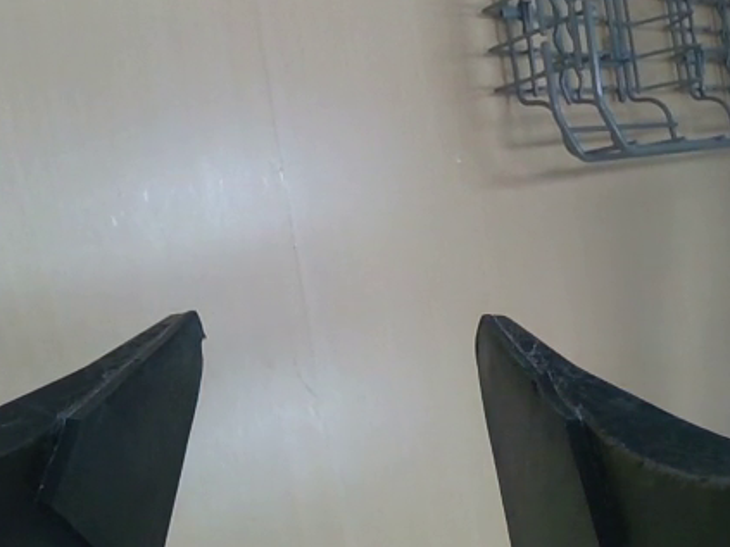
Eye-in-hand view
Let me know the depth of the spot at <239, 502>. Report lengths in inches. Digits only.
14.5
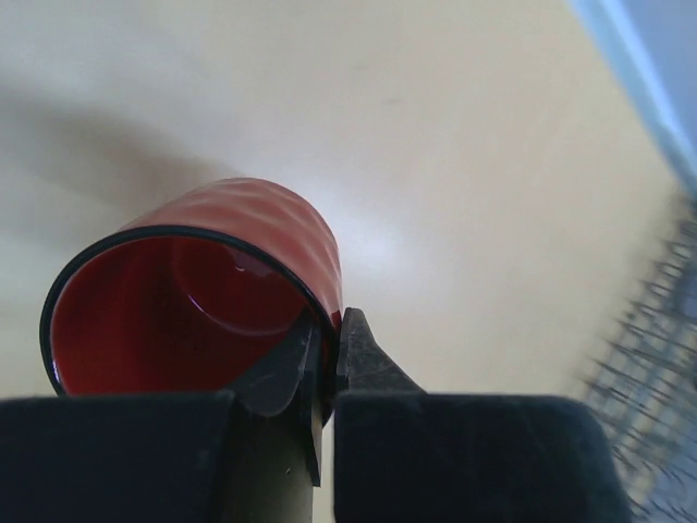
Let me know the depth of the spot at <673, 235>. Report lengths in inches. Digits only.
21.4
